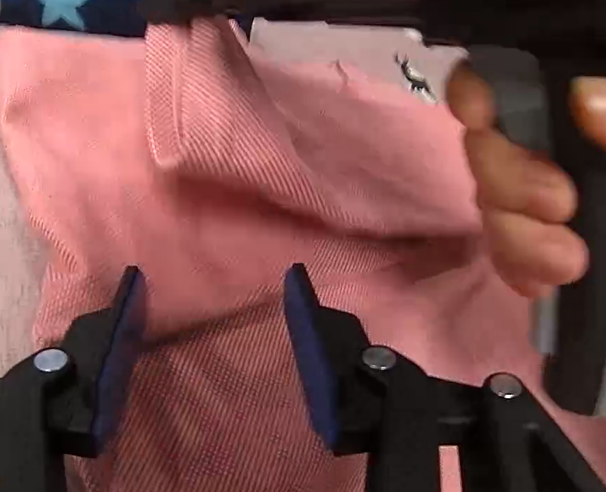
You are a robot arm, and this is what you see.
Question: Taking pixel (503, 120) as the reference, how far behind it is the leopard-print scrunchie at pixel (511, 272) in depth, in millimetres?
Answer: I can't answer that: there isn't a leopard-print scrunchie in the photo.

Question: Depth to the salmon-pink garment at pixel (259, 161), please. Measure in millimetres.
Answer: About 129 mm.

